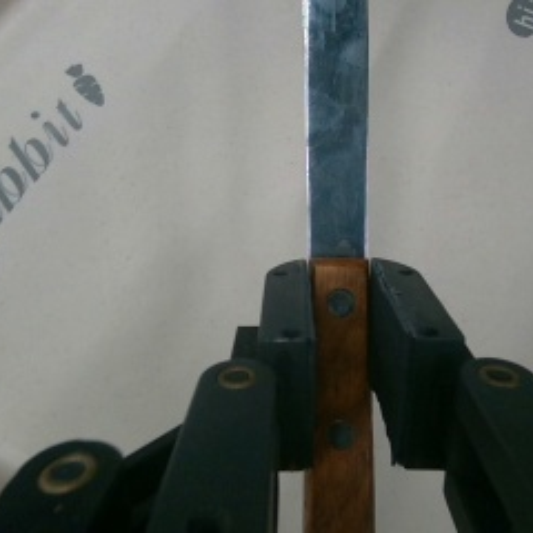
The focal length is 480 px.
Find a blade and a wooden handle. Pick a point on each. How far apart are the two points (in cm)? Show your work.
Blade: pixel (329, 229), depth ~ 9.6 cm
Wooden handle: pixel (340, 483), depth ~ 8.7 cm
Offset in the image plane ~ 4.6 cm
Depth offset = 9.6 - 8.7 = 0.9 cm
Total distance = sqrt(offset in the image plane**2 + depth offset**2) = sqrt(4.6**2 + 0.9**2) = 4.7 cm
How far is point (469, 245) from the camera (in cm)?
17.7
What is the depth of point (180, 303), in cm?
15.8
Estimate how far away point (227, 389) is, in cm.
6.5
